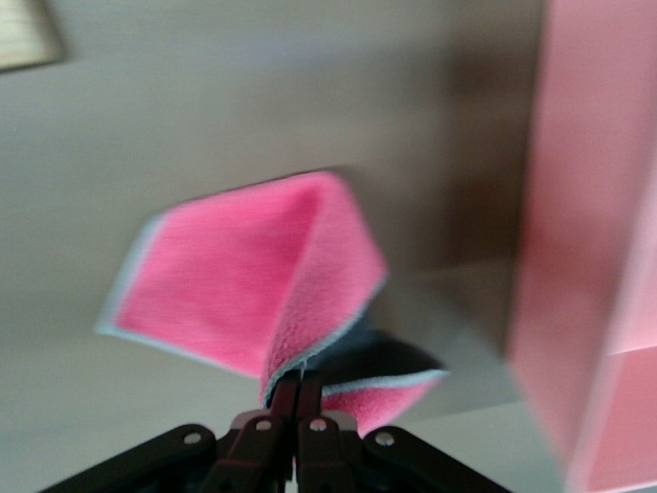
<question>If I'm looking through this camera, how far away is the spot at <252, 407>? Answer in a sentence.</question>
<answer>Measured from the camera, the spot at <252, 407> is 12.7 inches away.</answer>
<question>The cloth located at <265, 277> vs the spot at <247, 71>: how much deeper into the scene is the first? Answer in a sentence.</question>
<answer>In this image, the cloth located at <265, 277> is behind the spot at <247, 71> by roughly 1.8 inches.</answer>
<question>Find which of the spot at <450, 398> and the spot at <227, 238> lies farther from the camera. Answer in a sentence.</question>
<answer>Between the spot at <450, 398> and the spot at <227, 238>, the more distant from the lens is the spot at <450, 398>.</answer>
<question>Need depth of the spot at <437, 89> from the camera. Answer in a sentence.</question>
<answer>From the viewpoint of this photo, the spot at <437, 89> is 8.9 inches away.</answer>
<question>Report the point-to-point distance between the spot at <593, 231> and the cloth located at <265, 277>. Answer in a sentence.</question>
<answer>The vector from the spot at <593, 231> to the cloth located at <265, 277> has a length of 7.2 inches.</answer>
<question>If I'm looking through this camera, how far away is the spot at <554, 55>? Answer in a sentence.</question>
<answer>The z-distance from the camera to the spot at <554, 55> is 8.4 inches.</answer>
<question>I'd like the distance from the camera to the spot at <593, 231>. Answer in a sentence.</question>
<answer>The z-distance from the camera to the spot at <593, 231> is 7.8 inches.</answer>
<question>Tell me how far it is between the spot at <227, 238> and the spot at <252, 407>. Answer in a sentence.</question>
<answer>The real-world distance between the spot at <227, 238> and the spot at <252, 407> is approximately 6.0 inches.</answer>
